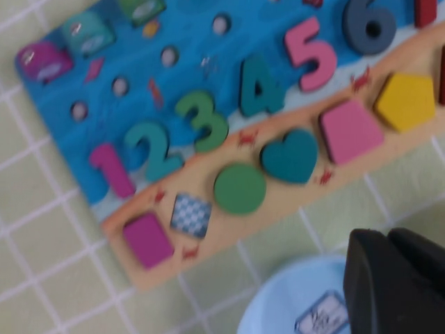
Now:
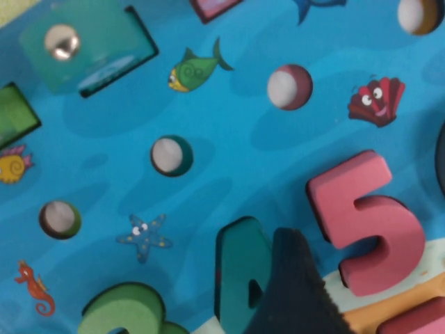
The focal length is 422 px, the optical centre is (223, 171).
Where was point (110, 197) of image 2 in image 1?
[192, 45]
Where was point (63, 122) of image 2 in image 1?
[174, 8]
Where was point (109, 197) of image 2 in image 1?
[192, 45]
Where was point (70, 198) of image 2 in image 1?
[174, 45]
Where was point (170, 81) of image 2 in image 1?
out of view
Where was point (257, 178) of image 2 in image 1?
[260, 34]
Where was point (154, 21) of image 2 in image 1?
out of view
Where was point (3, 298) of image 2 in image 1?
[138, 97]
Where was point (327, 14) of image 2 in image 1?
out of view
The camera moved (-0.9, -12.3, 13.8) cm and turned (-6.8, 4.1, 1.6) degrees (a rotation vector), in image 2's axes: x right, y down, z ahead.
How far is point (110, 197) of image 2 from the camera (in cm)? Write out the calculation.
In image 1: (192, 45)
Lens distortion: small
Without the rotation = (192, 45) rotated by (6.8, -4.1, -1.6) degrees = (155, -12)
Disparity in y = -12 - 197 = -209 px
Pixels from centre = -12 - 171 = -183 px
Depth = (focal length * move down - pixels from centre * move ahead) / disparity = (422 * (-12.3) - (-183) * 13.8) / (-209) = (-5190.6 - (-2525.4)) / (-209) = -2665.2 / (-209) = 12.8 cm
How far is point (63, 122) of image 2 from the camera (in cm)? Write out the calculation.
In image 1: (174, 8)
Lens distortion: small
Without the rotation = (174, 8) rotated by (6.8, -4.1, -1.6) degrees = (134, -53)
Disparity in y = -53 - 122 = -175 px
Pixels from centre = -53 - 171 = -224 px
Depth = (focal length * move down - pixels from centre * move ahead) / disparity = (422 * (-12.3) - (-224) * 13.8) / (-175) = (-5190.6 - (-3091.2)) / (-175) = -2099.4 / (-175) = 12.0 cm
